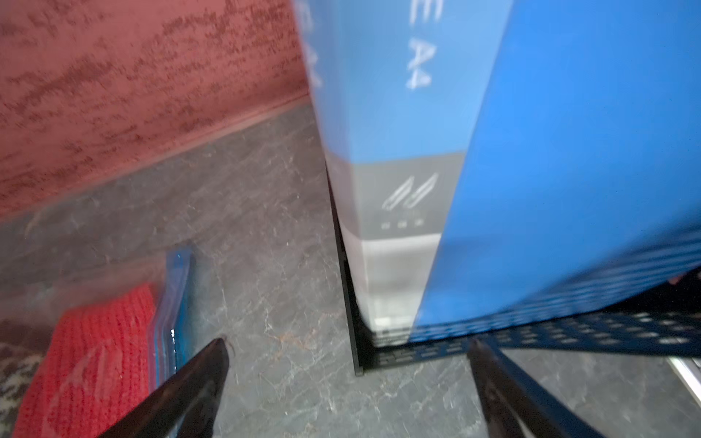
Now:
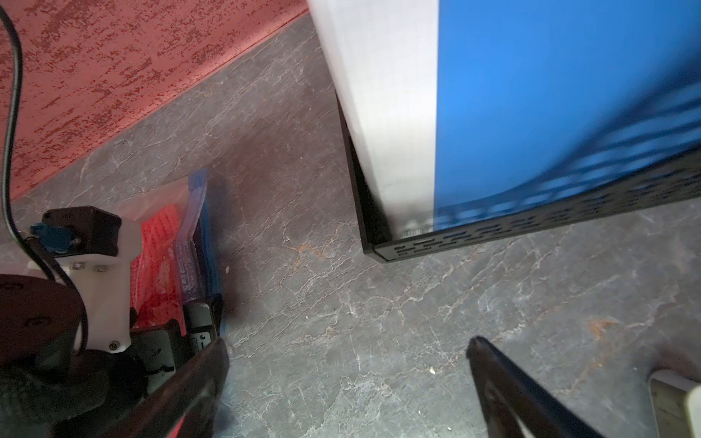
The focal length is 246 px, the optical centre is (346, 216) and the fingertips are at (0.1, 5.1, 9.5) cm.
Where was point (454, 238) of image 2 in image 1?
[429, 349]
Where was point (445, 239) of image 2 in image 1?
[421, 349]
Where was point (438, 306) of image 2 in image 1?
[410, 403]
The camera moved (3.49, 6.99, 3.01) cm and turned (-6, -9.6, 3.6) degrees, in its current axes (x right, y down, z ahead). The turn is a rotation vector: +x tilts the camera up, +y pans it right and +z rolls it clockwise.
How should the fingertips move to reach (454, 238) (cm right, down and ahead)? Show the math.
Same point in image 1: (429, 349)
Lens distortion: small, but non-square pixels can throw off triangulation
Depth ≈ 19.0 cm
Right of the camera = (x - centre x) · depth / focal length = (454 - 346) · 19.0 / 246 = 8.3 cm
Down from the camera = (y - centre y) · depth / focal length = (238 - 216) · 19.0 / 246 = 1.7 cm
Offset = (right, down, depth) - fingertips = (8.3, 1.7, 19.0) - (0.1, 5.1, 9.5) = (8.2, -3.4, 9.5) cm
Would closing now pinch that exact spot? no
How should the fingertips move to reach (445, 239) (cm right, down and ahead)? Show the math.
Same point in image 1: (421, 349)
Lens distortion: small, but non-square pixels can throw off triangulation
Depth ≈ 18.5 cm
Right of the camera = (x - centre x) · depth / focal length = (445 - 346) · 18.5 / 246 = 7.4 cm
Down from the camera = (y - centre y) · depth / focal length = (239 - 216) · 18.5 / 246 = 1.7 cm
Offset = (right, down, depth) - fingertips = (7.4, 1.7, 18.5) - (0.1, 5.1, 9.5) = (7.3, -3.4, 9.0) cm
Would closing now pinch that exact spot? no
